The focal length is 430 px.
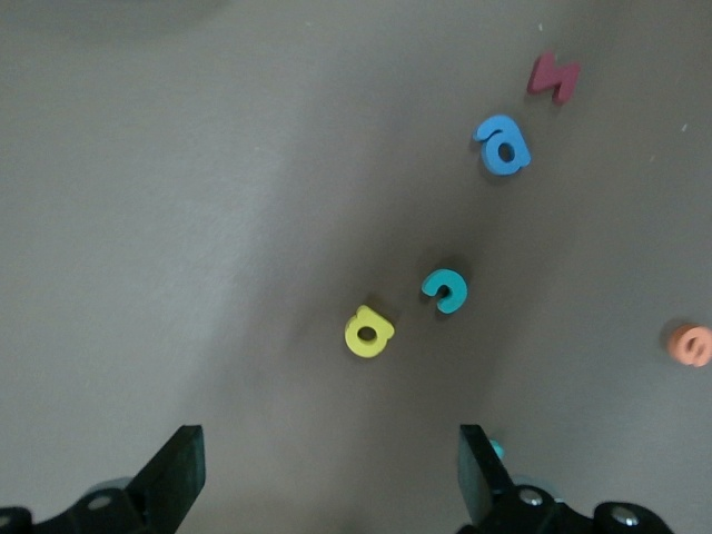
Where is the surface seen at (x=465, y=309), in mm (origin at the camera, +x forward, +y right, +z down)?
(257, 63, 23)

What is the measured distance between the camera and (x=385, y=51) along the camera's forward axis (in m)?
0.235

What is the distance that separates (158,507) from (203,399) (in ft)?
0.436

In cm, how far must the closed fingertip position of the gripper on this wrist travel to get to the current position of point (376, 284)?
10.3

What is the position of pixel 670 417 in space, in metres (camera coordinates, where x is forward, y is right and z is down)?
(0.281, 0.205, 0.096)

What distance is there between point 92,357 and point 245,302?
88 mm

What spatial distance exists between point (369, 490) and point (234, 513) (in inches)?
3.22

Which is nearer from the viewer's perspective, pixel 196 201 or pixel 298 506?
pixel 196 201

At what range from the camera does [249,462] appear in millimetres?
252

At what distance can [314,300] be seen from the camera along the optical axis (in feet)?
0.807

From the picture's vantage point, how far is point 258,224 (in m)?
0.238

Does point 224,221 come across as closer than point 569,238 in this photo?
Yes

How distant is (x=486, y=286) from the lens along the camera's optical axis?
25.7 centimetres

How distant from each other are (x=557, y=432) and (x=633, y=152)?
0.179 m

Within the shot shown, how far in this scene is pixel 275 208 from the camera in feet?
0.780

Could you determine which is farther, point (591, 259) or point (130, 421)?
point (591, 259)

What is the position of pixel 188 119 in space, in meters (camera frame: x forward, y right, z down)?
(0.228, -0.091, -0.081)

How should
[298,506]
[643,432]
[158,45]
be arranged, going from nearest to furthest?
[158,45] < [298,506] < [643,432]

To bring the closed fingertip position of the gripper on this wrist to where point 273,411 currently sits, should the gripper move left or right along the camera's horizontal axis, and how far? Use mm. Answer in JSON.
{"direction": "left", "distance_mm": 40}

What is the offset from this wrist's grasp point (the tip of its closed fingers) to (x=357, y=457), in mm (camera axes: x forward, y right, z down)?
(95, 9, 50)

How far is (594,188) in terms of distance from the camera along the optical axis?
10.16 inches

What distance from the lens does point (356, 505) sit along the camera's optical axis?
0.861 ft

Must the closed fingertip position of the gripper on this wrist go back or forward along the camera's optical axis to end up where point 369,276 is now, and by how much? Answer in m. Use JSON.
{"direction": "forward", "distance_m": 0.084}

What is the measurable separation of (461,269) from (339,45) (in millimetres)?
142

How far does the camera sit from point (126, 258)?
23.1 cm

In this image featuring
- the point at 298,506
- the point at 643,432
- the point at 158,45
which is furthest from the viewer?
the point at 643,432

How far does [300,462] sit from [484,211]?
183 millimetres
